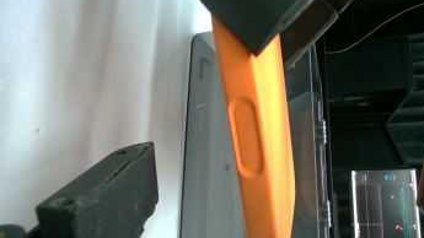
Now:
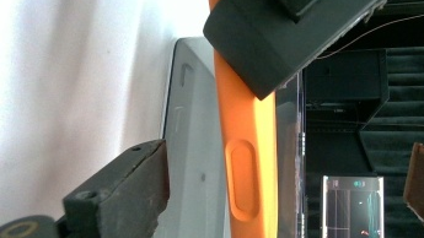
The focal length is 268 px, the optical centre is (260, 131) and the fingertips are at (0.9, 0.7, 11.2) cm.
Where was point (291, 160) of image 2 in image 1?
[311, 145]
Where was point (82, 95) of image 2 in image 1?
[109, 89]
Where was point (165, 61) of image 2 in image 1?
[183, 57]
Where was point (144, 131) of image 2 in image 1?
[168, 130]
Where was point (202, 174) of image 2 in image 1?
[225, 165]
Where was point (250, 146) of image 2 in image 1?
[250, 104]
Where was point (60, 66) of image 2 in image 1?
[89, 60]
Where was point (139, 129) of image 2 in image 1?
[163, 128]
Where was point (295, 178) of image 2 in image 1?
[317, 165]
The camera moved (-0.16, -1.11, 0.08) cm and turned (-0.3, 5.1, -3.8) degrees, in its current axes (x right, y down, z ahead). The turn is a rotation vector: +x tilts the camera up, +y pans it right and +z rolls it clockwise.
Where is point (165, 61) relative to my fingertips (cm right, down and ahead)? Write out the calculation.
In image 1: (183, 57)
Lens distortion: small
Corrected for the turn = (183, 57) rotated by (0.3, -5.1, 3.8) degrees = (162, 47)
Shift in y = 47 - 61 = -14 px
Pixels from centre = 47 - 131 = -84 px
Depth = (focal length * move down - pixels from centre * move ahead) / shift = (268 * (-1.11) - (-84) * 0.08) / (-14) = (-297.48 - (-6.72)) / (-14) = -290.76 / (-14) = 20.8 cm
Right of the camera = (x - centre x) * depth / focal length = (165 - 260) * 20.8 / 268 = -7.4 cm
Down from the camera = (y - centre y) * depth / focal length = (61 - 131) * 20.8 / 268 = -5.4 cm
From the fingertips = (right, down, depth) - fingertips = (-7.4, -5.4, 20.8) - (0.9, 0.7, 11.2) = (-8.3, -6.1, 9.6) cm
Between the fingers? no
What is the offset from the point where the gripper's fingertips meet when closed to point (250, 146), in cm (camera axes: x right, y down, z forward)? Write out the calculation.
In image 1: (250, 104)
Lens distortion: small
Corrected for the turn = (250, 104) rotated by (0.3, -5.1, 3.8) degrees = (228, 101)
Shift in y = 101 - 146 = -45 px
Pixels from centre = 101 - 131 = -30 px
Depth = (focal length * move down - pixels from centre * move ahead) / shift = (268 * (-1.11) - (-30) * 0.08) / (-45) = (-297.48 - (-2.4)) / (-45) = -295.08 / (-45) = 6.6 cm
Right of the camera = (x - centre x) * depth / focal length = (250 - 260) * 6.6 / 268 = -0.2 cm
Down from the camera = (y - centre y) * depth / focal length = (146 - 131) * 6.6 / 268 = 0.4 cm
From the fingertips = (right, down, depth) - fingertips = (-0.2, 0.4, 6.6) - (0.9, 0.7, 11.2) = (-1.1, -0.3, -4.6) cm
Between the fingers? maybe
